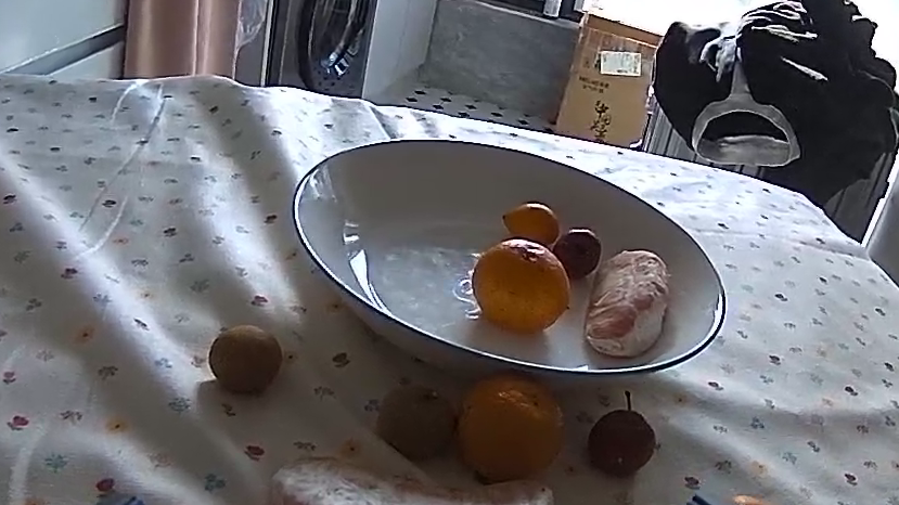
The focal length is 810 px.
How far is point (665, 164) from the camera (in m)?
0.61
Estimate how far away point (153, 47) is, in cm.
122.1
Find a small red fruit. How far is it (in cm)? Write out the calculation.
Location: (619, 443)
Opposite edges: (593, 465), (647, 421)
Size in pixels = √((647 - 593)² + (465 - 421)²) = 70 px
Real size ≈ 2.7 cm
Distance = focal length × real size / size in pixels = 810 × 2.7 / 70 = 31.2 cm
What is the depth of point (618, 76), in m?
2.42
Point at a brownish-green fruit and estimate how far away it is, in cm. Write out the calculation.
Location: (416, 422)
Opposite edges: (376, 423), (456, 423)
Size in pixels = 456 - 376 = 80 px
Real size ≈ 2.8 cm
Distance = focal length × real size / size in pixels = 810 × 2.8 / 80 = 28.4 cm
